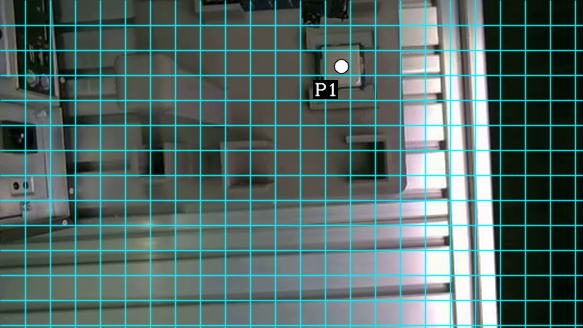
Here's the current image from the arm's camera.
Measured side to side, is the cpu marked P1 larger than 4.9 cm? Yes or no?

No.

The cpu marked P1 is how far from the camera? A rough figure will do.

Approx. 36 cm.

